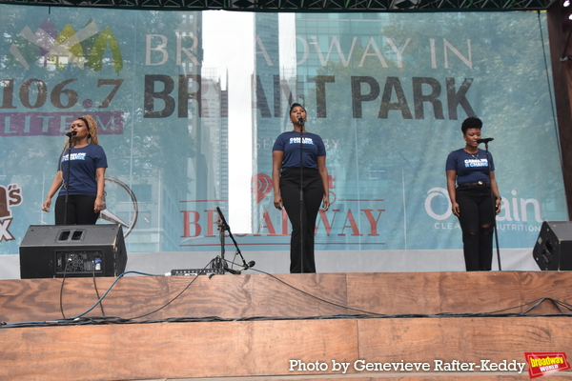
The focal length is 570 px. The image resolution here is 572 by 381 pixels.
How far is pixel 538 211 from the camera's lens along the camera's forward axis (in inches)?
212

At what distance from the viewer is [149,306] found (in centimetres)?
272

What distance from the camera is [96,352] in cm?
215

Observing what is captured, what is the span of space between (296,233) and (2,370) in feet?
6.39

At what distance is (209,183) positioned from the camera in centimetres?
525

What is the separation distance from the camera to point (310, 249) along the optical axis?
368cm

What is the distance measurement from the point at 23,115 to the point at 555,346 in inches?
190

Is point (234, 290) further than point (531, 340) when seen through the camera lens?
Yes

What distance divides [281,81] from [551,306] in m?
3.47

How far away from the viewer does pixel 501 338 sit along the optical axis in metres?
2.19

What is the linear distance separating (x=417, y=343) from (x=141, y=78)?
415cm

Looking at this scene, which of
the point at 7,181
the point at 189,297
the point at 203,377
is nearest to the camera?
the point at 203,377

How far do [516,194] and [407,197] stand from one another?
1041 millimetres

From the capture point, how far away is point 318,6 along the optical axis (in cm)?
570

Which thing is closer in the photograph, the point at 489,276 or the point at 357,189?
the point at 489,276

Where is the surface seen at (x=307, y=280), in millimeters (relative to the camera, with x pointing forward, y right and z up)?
(2805, 105, -441)

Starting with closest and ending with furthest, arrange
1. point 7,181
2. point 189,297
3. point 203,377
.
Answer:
point 203,377 < point 189,297 < point 7,181

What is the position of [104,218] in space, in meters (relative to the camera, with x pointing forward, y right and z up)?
(5.11, -1.62, -0.25)

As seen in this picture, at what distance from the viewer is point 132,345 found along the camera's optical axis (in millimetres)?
2160

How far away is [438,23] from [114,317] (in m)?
4.58

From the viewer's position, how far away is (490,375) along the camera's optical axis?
1.99 m

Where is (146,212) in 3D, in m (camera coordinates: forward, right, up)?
(5.16, -1.26, -0.20)

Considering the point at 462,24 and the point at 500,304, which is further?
the point at 462,24
